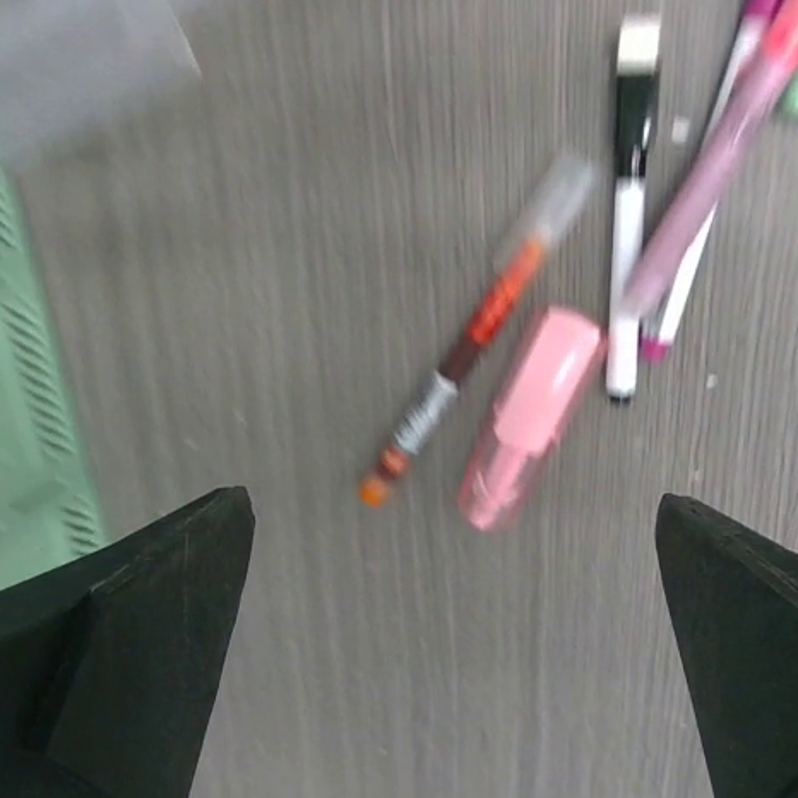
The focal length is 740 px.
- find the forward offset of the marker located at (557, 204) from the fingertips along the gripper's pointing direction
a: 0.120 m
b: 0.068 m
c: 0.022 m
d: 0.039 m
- a: 0.120 m
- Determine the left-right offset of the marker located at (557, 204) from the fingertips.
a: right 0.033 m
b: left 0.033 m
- a: right 0.033 m
